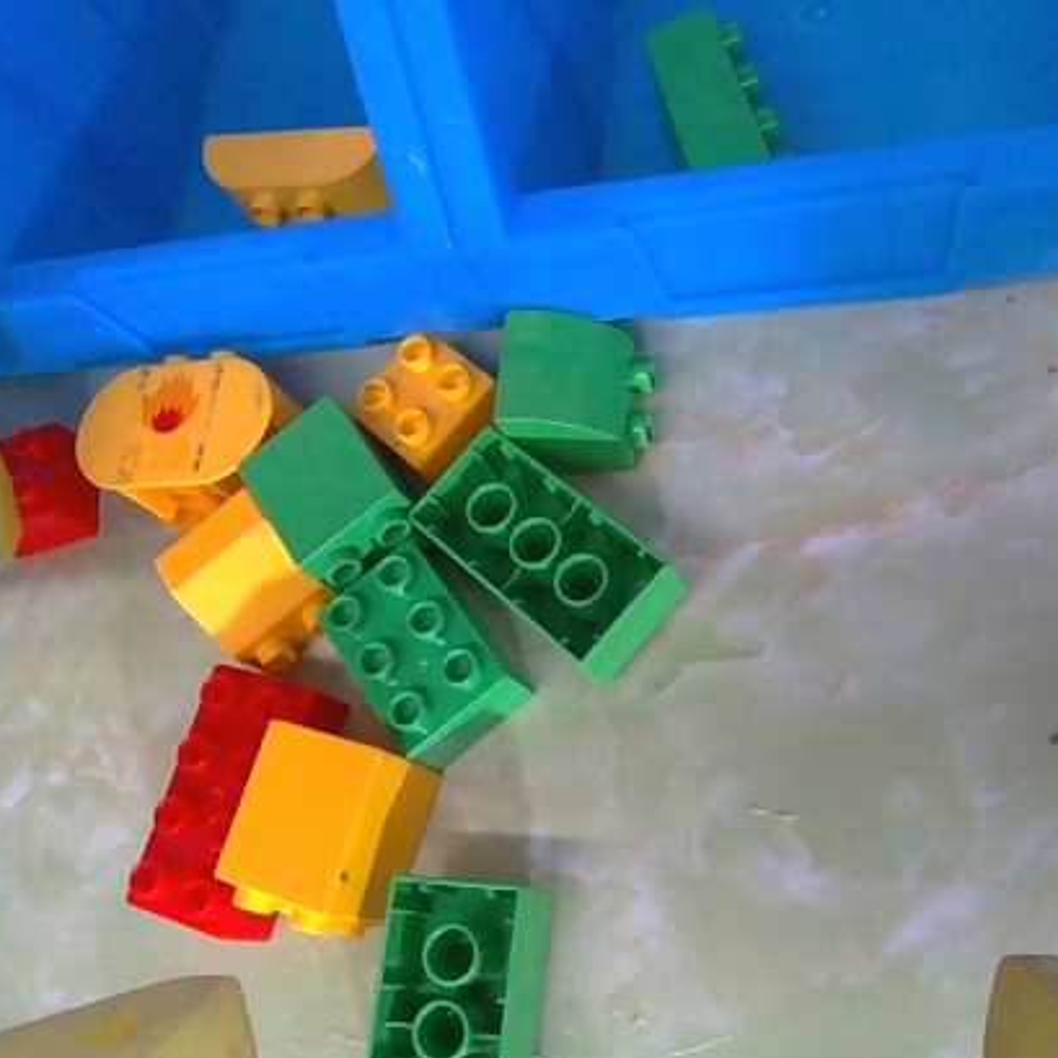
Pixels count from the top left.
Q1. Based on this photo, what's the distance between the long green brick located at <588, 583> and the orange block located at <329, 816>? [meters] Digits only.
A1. 0.080

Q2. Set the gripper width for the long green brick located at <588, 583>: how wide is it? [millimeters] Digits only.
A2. 31

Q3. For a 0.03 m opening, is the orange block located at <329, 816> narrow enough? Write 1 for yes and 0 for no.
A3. 0

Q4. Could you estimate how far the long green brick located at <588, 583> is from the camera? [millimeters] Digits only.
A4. 243

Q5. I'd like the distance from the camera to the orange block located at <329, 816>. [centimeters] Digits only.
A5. 22.5

